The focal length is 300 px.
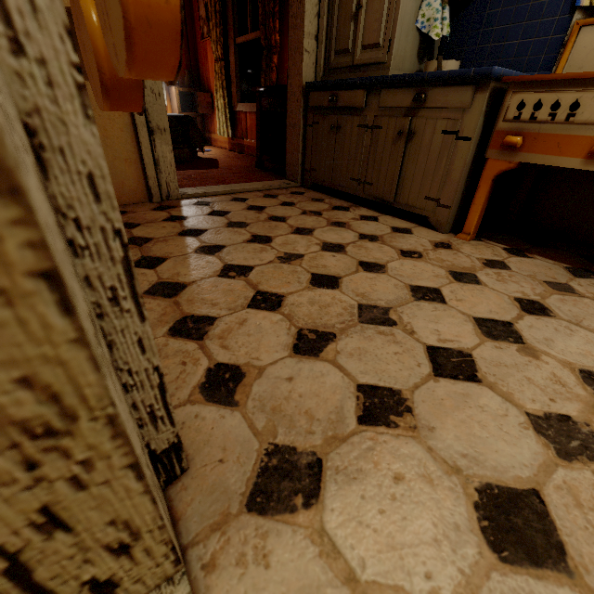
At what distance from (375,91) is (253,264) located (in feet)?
4.94

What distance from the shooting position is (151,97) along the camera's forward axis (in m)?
1.90

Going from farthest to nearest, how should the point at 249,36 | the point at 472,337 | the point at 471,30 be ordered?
the point at 249,36 > the point at 471,30 > the point at 472,337

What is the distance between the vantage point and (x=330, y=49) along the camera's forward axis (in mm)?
2297

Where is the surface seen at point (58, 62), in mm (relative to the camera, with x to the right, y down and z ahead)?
(-191, -188, 239)

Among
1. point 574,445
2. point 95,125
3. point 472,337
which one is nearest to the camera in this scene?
point 95,125

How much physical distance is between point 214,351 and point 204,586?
1.66ft

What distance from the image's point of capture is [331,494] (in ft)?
1.77

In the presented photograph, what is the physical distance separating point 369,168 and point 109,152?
1.74 metres

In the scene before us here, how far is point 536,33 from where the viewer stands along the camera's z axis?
1.69 metres

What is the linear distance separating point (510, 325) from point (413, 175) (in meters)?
1.21

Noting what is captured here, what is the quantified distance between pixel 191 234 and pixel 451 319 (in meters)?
1.34

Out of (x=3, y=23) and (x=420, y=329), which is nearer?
(x=3, y=23)

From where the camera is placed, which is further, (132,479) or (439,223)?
(439,223)

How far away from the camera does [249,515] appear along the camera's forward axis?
505 millimetres

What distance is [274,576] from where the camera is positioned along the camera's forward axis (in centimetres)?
44

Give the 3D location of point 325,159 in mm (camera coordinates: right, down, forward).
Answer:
(235, -1143, 2463)

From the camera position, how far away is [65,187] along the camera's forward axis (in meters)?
0.27

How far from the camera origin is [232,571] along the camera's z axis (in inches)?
17.5

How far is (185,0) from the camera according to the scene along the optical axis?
4.94 m

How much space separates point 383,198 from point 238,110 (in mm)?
3757

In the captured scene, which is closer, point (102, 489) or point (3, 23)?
point (3, 23)

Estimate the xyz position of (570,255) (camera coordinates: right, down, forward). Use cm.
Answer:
(147, -22, 159)
